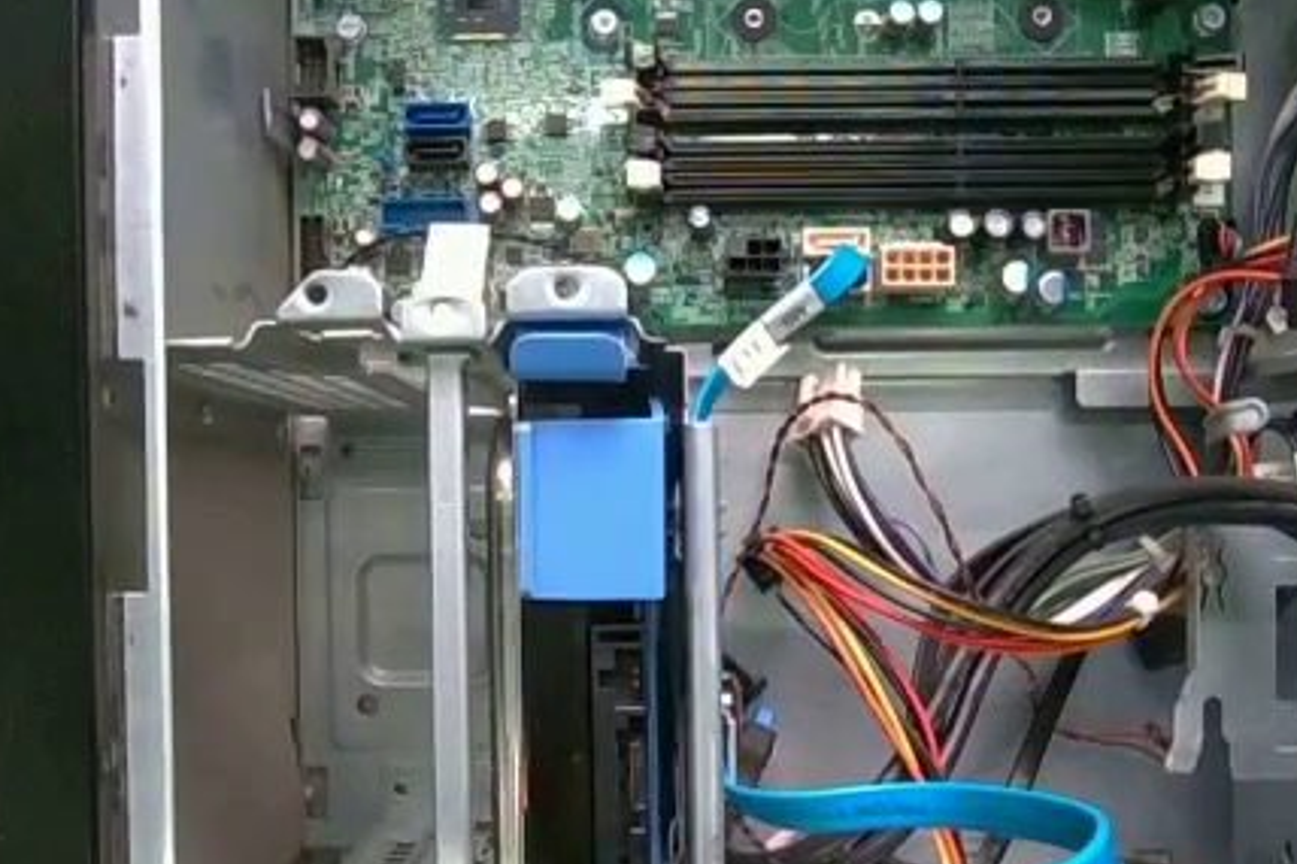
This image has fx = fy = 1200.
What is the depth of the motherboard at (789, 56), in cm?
30.4
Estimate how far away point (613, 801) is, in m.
0.18
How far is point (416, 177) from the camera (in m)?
0.31
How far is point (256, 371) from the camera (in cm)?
21.6
